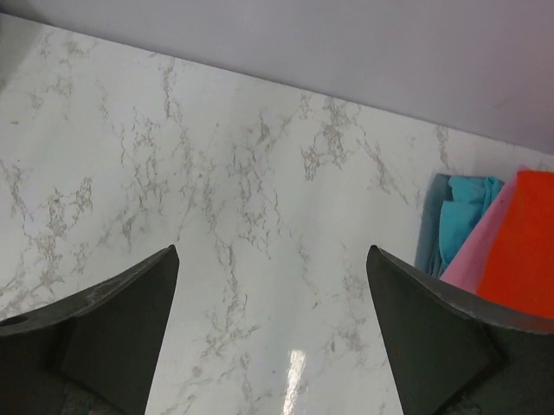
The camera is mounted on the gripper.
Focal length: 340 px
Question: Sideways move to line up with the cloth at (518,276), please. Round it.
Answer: It comes to 25 cm to the right.

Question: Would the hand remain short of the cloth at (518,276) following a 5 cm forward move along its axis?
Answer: Yes.

